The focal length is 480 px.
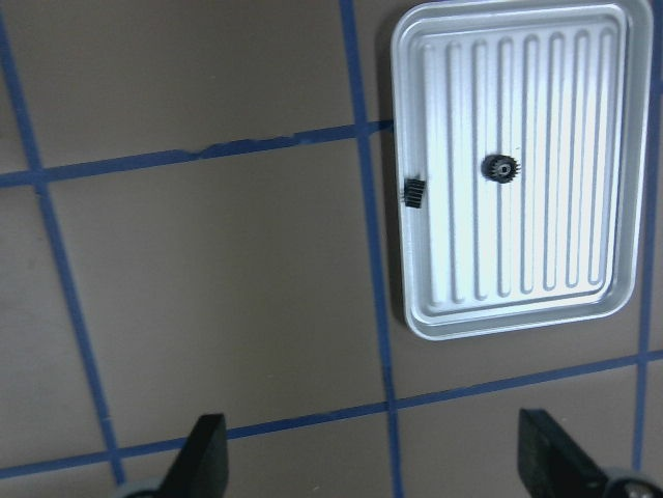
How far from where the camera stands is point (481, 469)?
0.46 m

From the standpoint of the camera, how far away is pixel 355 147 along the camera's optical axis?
1.213 feet

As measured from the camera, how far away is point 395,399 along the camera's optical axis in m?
0.43

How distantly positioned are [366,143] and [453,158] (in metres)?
0.07

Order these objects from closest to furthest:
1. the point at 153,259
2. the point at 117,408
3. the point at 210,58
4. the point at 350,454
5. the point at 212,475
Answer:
the point at 212,475
the point at 210,58
the point at 153,259
the point at 117,408
the point at 350,454

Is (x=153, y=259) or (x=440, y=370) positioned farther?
(x=440, y=370)

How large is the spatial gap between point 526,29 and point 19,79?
368 mm

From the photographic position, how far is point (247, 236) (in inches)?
14.92

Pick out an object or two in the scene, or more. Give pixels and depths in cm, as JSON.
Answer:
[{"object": "ribbed silver tray", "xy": [560, 238], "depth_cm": 40.4}]

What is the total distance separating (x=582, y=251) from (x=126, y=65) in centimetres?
38.8

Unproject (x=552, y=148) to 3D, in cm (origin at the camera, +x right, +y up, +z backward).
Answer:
(17.5, 8.0, -38.4)

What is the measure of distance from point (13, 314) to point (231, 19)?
28.2 centimetres

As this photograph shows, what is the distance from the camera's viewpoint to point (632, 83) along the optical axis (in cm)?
37.7

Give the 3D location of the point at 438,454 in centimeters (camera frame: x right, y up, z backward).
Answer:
(9.8, -19.1, -44.8)

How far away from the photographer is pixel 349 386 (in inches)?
16.59

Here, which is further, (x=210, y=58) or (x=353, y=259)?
(x=353, y=259)

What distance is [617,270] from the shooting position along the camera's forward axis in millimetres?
416

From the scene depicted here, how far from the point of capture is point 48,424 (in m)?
0.40
